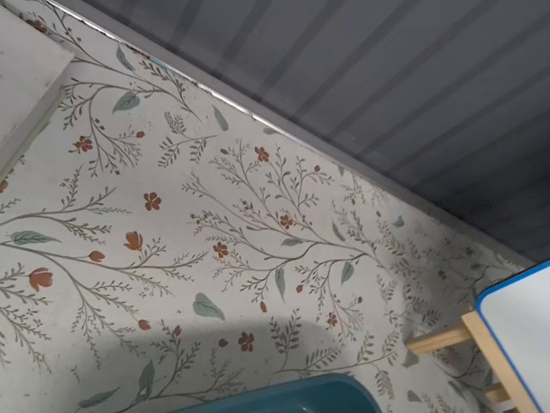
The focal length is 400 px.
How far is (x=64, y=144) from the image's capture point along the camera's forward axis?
1.040 feet

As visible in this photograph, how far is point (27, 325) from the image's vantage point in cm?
25.2

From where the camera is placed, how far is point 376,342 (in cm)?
43.0

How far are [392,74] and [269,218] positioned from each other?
0.663 feet

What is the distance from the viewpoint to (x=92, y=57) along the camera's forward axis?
1.197ft

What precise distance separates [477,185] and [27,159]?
56.3 cm

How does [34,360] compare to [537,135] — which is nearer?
[34,360]

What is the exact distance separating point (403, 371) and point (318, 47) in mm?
336

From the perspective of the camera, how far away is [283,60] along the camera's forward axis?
17.88 inches

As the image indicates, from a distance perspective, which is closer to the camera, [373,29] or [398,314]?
[373,29]

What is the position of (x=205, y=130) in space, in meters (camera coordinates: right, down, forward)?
(-0.072, -0.071, 0.410)

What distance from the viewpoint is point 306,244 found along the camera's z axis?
0.428m

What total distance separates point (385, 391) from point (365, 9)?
352mm

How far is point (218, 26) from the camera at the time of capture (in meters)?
0.425

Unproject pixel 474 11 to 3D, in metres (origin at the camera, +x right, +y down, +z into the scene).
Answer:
(0.182, -0.166, 0.399)

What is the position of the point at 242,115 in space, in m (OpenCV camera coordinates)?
(-0.038, -0.092, 0.449)

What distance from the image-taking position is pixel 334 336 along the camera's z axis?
401mm

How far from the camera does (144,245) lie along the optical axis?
1.057ft

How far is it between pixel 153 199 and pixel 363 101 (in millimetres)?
278

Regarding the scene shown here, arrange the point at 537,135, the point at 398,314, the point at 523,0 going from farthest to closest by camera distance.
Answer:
the point at 537,135 → the point at 398,314 → the point at 523,0

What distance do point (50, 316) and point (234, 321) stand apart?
0.145m

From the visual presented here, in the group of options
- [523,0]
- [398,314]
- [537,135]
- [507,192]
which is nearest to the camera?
[523,0]
